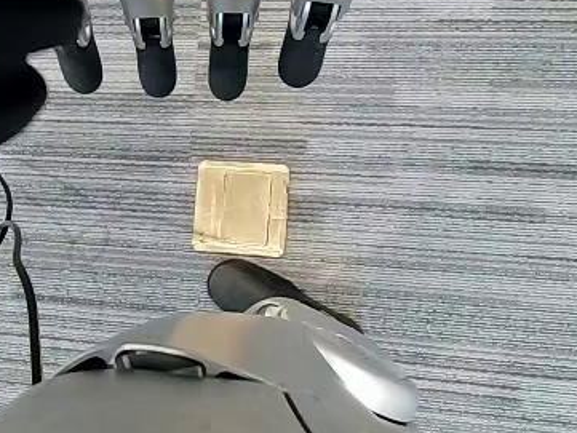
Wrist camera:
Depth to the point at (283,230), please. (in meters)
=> 0.536
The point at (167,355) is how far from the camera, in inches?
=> 5.1
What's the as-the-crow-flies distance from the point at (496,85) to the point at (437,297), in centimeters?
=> 22.5
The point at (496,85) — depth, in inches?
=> 22.3
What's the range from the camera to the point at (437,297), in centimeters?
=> 55.6
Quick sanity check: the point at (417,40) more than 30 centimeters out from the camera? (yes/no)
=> Yes.
